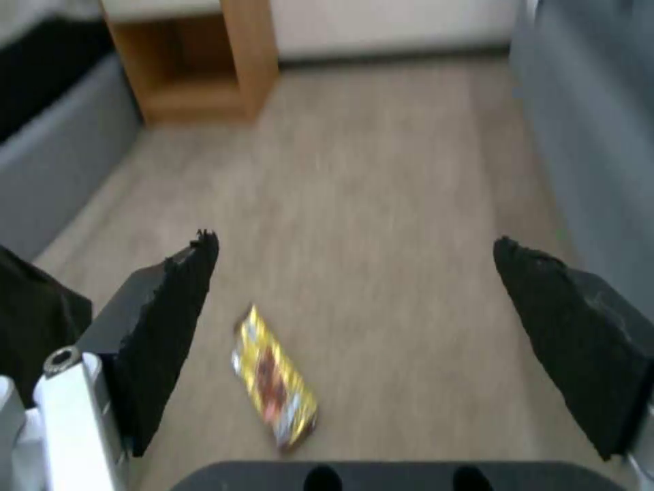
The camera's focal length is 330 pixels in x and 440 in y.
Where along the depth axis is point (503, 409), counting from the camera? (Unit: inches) 19.2 inches.
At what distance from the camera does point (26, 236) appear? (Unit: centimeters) 78.7 centimeters.
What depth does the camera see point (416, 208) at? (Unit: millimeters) 757 millimeters.
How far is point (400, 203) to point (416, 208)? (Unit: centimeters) 3.9 centimeters.
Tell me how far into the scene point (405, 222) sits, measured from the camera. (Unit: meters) 0.736 meters.
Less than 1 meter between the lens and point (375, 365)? Yes.
